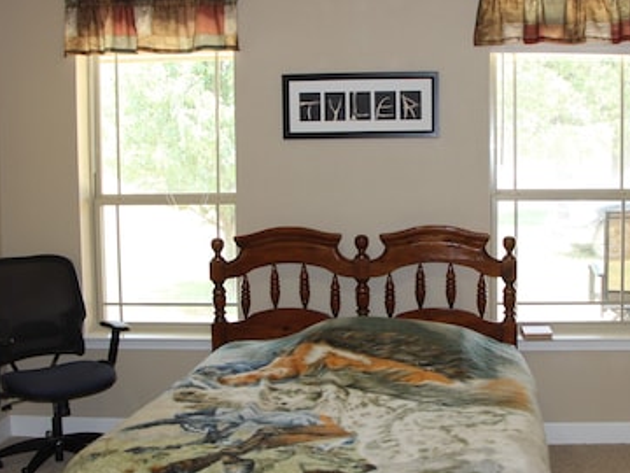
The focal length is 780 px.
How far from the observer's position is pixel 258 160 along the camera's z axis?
4.22 meters

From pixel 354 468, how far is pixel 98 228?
2685 millimetres

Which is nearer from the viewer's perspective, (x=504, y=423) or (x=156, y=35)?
(x=504, y=423)

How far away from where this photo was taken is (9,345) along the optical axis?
3917mm

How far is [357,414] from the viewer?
2.79 meters

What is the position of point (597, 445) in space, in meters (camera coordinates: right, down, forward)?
(1.49, 1.10, 3.98)

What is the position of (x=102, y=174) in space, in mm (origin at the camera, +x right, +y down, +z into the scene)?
(-1177, -349, 4526)

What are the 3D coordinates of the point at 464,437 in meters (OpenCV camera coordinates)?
(0.48, 0.65, 2.49)

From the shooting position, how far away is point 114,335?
13.3 feet

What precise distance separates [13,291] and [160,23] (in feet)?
5.13

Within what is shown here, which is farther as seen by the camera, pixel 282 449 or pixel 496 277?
pixel 496 277

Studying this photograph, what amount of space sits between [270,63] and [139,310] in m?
1.58

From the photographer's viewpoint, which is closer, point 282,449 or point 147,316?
point 282,449

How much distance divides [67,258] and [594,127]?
9.58 ft

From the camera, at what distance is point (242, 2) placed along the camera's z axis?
4.19m

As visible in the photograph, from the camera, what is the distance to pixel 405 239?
4.03 metres

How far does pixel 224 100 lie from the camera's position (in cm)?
435

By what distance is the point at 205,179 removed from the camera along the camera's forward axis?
4412 millimetres

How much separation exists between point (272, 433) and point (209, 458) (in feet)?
0.85

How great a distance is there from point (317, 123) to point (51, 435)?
2.08 m

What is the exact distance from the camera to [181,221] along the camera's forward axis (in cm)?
446
